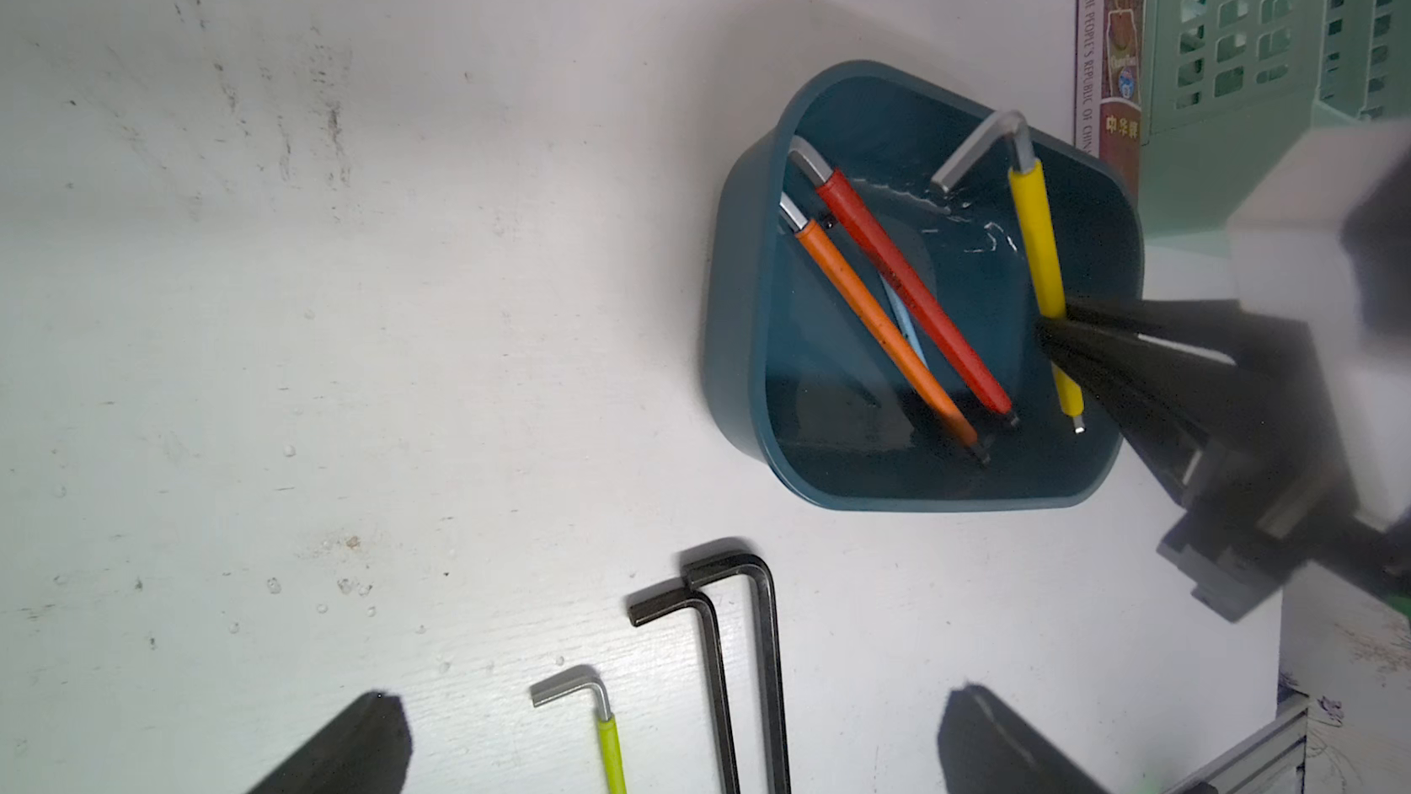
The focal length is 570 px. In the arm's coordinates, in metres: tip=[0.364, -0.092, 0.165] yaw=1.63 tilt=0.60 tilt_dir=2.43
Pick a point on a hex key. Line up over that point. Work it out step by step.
Hex key: pixel (679, 599)
Going straight down, the gripper lands at: (517, 504)
Gap right in the picture ≈ 0.073 m
Gap up in the picture ≈ -0.049 m
Picture right, in the arm's axes = (cos(yaw), sin(yaw)) = (cos(1.63), sin(1.63)) = (-0.059, 0.998)
Picture up, in the arm's axes = (-sin(yaw), cos(yaw)) = (-0.998, -0.059)
Move = gap right · picture right + gap up · picture up = 0.073 · (-0.059, 0.998) + (-0.049) · (-0.998, -0.059) = (0.045, 0.076) m
New position = tip + move = (0.364, -0.092) + (0.045, 0.076) = (0.409, -0.016) m
Length of the move = √(0.045² + 0.076²) = 0.088 m
Lined up before the move (within 0.02 m)? 0.088 ≥ 0.02, so no
